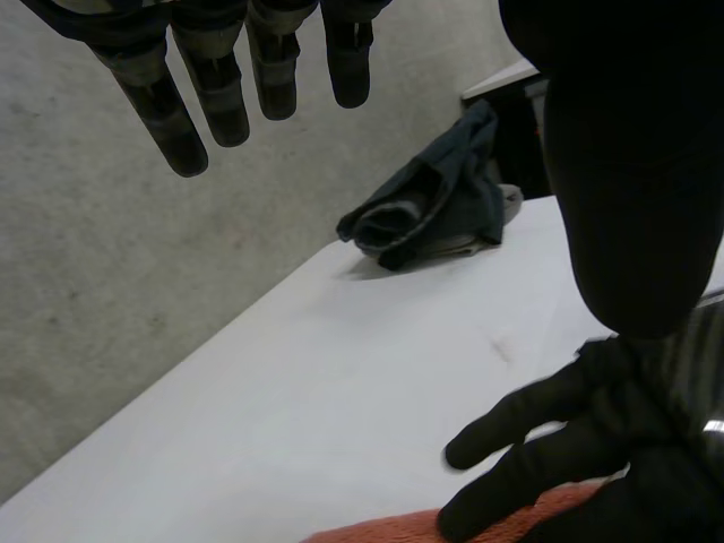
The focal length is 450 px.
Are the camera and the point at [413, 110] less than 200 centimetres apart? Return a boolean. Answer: True
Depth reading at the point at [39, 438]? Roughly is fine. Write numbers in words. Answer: Fifty-four centimetres.
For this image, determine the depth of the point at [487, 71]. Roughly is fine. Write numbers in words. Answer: One hundred ninety-three centimetres.
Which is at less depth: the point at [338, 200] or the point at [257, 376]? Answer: The point at [257, 376].
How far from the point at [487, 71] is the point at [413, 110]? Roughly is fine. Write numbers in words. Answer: Seventy-eight centimetres.
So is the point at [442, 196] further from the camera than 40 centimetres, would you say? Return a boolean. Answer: True
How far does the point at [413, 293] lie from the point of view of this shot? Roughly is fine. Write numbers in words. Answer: Fifty-nine centimetres.
